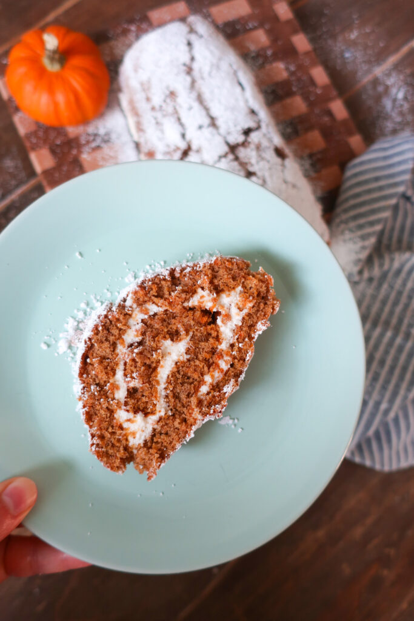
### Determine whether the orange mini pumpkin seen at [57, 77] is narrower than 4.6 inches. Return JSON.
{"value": true}

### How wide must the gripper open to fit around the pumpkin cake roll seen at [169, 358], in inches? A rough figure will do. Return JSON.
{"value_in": 3}

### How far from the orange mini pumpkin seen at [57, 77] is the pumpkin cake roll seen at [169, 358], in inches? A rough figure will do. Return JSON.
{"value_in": 8}

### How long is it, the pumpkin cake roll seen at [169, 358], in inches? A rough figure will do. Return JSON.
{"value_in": 5}

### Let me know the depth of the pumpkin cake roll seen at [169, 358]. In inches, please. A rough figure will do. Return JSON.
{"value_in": 13}

